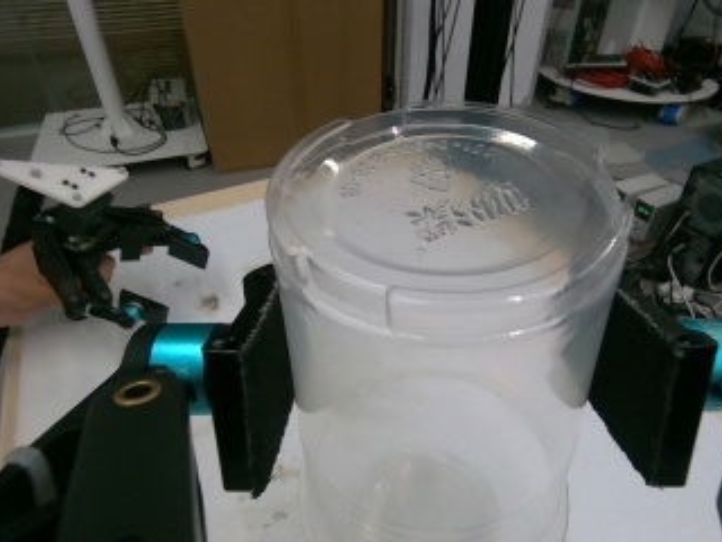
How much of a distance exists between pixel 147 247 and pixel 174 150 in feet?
6.008

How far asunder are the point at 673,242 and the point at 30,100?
2.758m

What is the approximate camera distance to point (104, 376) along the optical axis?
0.437 m

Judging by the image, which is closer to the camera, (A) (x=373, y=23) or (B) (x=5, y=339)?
(B) (x=5, y=339)

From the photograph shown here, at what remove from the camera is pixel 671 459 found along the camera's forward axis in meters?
0.075

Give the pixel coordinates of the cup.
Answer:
[447, 281]

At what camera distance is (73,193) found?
390 mm

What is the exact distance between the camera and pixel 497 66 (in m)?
1.435

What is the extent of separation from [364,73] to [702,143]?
5.629 ft

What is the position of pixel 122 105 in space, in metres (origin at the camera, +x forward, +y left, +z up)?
(2.173, 1.033, 0.723)

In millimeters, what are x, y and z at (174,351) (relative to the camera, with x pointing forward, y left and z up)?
(76, 28, -12)

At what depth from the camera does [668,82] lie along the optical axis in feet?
8.237

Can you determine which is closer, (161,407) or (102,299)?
(161,407)

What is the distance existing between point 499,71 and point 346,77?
31.71 inches

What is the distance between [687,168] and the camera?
213.4cm

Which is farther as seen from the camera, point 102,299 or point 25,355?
point 25,355

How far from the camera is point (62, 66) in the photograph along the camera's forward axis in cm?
232.2

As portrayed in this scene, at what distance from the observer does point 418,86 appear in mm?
2174
